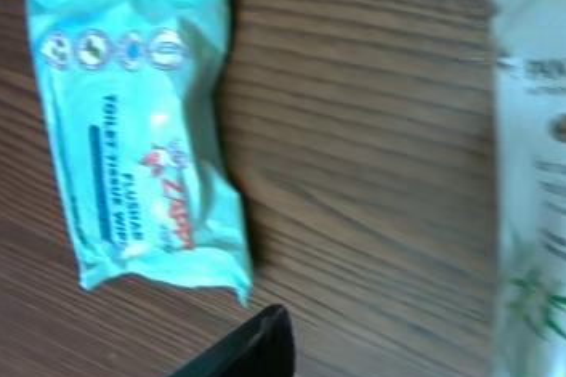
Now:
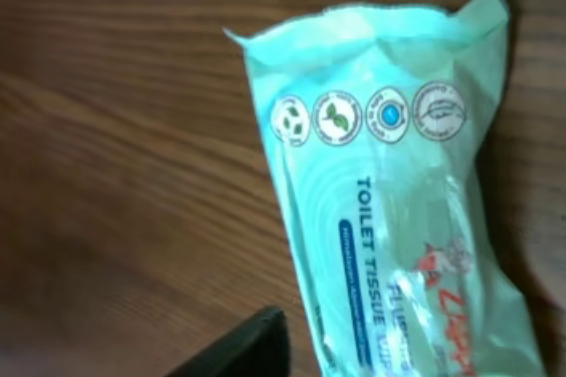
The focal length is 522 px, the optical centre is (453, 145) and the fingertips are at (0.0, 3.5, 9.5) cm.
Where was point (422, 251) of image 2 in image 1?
[149, 149]
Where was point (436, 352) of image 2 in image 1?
[161, 226]
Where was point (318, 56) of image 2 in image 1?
[86, 4]
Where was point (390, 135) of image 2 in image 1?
[131, 65]
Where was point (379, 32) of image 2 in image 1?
out of view
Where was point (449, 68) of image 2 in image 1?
[174, 19]
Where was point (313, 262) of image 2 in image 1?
[72, 161]
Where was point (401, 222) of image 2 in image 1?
[136, 128]
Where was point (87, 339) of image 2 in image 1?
out of view
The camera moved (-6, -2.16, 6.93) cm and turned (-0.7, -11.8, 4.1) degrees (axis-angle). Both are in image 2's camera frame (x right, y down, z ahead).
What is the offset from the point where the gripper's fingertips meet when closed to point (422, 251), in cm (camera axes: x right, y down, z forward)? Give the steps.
In image 1: (149, 149)
Lens distortion: small
With the camera's turn undone = (149, 149) rotated by (0.7, 11.8, -4.1) degrees = (280, 159)
Parallax in x = 280 - 422 = -142 px
Pixels from centre = 280 - 453 = -173 px
Depth = (focal length * move right - pixels from centre * move ahead) / parallax = (522 * (-6) - (-173) * 6.93) / (-142) = (-3132 - (-1198.89)) / (-142) = -1933.11 / (-142) = 13.6 cm
Right of the camera = (x - centre x) * depth / focal length = (422 - 453) * 13.6 / 522 = -0.8 cm
Down from the camera = (y - centre y) * depth / focal length = (251 - 145) * 13.6 / 522 = 2.8 cm
Offset = (right, down, depth) - fingertips = (-0.8, 2.8, 13.6) - (0.0, 3.5, 9.5) = (-0.8, -0.7, 4.1) cm
Would the fingertips close on that exact spot? no
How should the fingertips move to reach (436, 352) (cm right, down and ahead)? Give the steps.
In image 1: (161, 226)
Lens distortion: small
With the camera's turn undone = (161, 226) rotated by (0.7, 11.8, -4.1) degrees = (295, 228)
Parallax in x = 295 - 436 = -141 px
Pixels from centre = 295 - 453 = -158 px
Depth = (focal length * move right - pixels from centre * move ahead) / parallax = (522 * (-6) - (-158) * 6.93) / (-141) = (-3132 - (-1094.94)) / (-141) = -2037.06 / (-141) = 14.4 cm
Right of the camera = (x - centre x) * depth / focal length = (436 - 453) * 14.4 / 522 = -0.5 cm
Down from the camera = (y - centre y) * depth / focal length = (352 - 145) * 14.4 / 522 = 5.7 cm
Offset = (right, down, depth) - fingertips = (-0.5, 5.7, 14.4) - (0.0, 3.5, 9.5) = (-0.5, 2.2, 4.9) cm
Would the fingertips close on that exact spot? no
